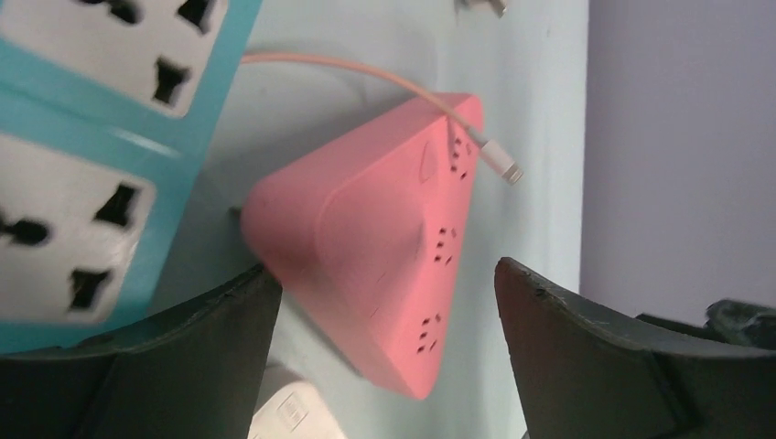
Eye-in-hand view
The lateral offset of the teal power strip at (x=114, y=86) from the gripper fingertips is 5.6cm left.
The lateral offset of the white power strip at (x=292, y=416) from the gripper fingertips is 3.6cm left.
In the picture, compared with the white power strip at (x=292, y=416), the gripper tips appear higher.
